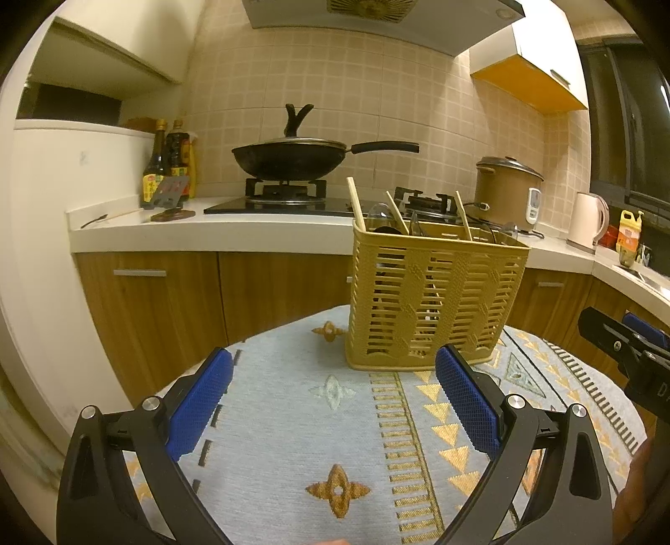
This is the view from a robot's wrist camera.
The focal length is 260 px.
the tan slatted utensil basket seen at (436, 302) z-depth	8.9 inches
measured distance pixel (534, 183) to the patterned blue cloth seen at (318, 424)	36.6 inches
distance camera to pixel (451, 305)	9.0 inches
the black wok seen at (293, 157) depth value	21.4 inches
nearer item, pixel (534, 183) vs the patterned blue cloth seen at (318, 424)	The patterned blue cloth seen at (318, 424)
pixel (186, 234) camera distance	14.9 inches
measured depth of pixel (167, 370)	19.5 inches
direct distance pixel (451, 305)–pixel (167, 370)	24.0 inches
